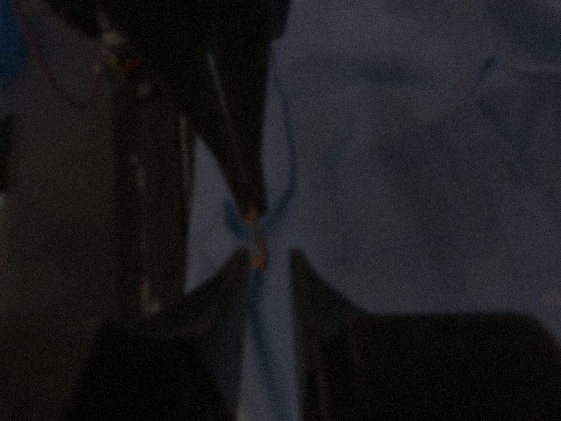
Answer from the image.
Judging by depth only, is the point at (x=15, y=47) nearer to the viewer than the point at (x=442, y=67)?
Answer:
No.
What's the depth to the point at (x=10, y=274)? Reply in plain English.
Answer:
The distance between the lens and the point at (x=10, y=274) is 60.9 centimetres.
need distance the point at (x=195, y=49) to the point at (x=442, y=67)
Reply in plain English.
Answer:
In the real scene, the point at (x=195, y=49) and the point at (x=442, y=67) are separated by 23.4 centimetres, point to point.
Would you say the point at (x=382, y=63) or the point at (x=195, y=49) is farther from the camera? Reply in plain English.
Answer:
Of the point at (x=382, y=63) and the point at (x=195, y=49), the more remote from the camera is the point at (x=382, y=63).
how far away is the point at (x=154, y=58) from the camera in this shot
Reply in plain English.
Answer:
The camera is separated from the point at (x=154, y=58) by 10.0 centimetres.
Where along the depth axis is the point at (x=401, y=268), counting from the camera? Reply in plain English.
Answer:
The point at (x=401, y=268) is at a depth of 27.8 centimetres.
